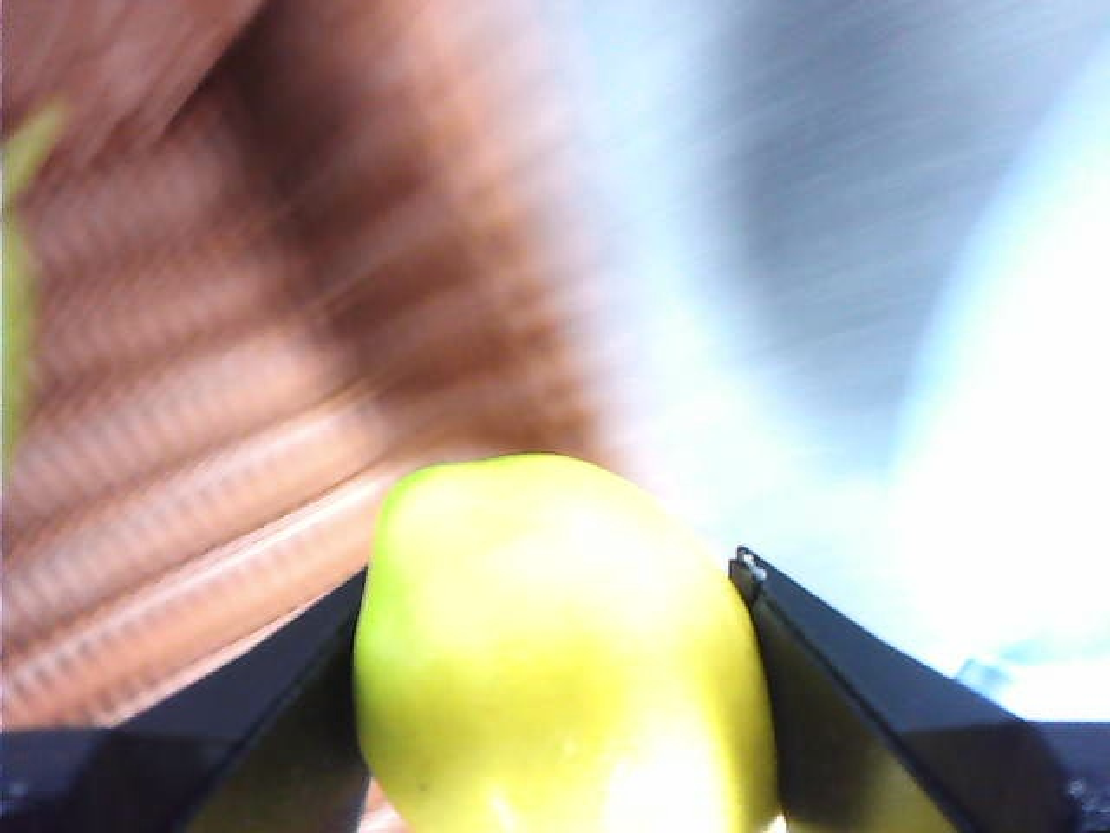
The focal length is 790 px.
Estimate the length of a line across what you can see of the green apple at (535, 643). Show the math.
Real size ~ 5.4 cm
Endpoints: (356, 643), (755, 643)
Size in pixels = 755 - 356 = 399 px
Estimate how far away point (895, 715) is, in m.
0.09
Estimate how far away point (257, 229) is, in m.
0.18
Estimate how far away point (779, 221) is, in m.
0.24
